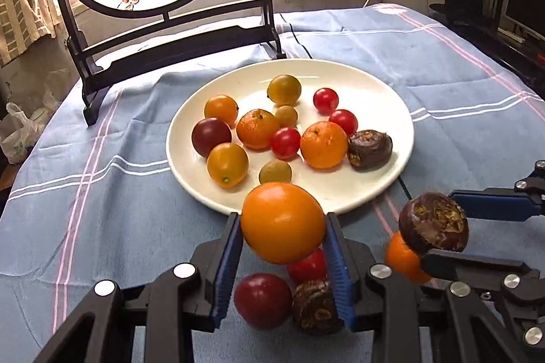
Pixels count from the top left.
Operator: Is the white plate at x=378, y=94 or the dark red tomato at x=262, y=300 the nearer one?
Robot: the dark red tomato
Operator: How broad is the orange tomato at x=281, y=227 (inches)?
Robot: 1.3 inches
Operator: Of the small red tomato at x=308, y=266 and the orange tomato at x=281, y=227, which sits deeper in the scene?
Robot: the small red tomato
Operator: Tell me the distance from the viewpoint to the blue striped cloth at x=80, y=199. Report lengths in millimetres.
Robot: 245 millimetres
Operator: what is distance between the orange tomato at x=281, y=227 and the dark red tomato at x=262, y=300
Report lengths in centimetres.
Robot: 7.6 centimetres
